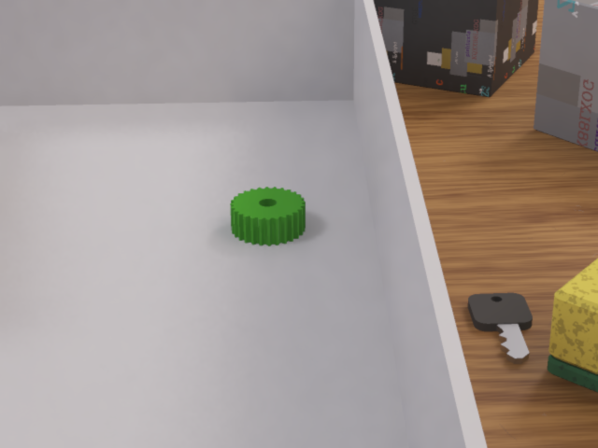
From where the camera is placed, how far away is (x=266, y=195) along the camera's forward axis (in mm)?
473

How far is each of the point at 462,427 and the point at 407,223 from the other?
0.108 meters

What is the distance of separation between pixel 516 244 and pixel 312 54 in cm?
17.6

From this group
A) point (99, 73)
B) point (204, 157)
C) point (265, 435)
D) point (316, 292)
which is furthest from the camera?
point (99, 73)

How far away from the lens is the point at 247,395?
1.212 feet

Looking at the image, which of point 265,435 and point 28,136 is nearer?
point 265,435

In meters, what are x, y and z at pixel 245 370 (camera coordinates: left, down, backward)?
(0.018, 0.048, -0.382)

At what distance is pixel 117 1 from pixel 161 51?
1.31 inches

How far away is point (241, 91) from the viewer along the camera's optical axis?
0.598 metres

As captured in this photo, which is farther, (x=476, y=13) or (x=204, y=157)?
(x=476, y=13)

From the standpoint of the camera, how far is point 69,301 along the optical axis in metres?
0.423

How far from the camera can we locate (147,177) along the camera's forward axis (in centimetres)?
51.9

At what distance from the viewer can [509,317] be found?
0.408 m

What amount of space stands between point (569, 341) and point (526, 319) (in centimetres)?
3.6

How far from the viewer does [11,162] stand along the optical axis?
0.535 meters

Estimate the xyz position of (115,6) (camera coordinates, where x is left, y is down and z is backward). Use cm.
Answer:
(9.1, -10.9, -57.7)

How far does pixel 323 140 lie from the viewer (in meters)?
0.554

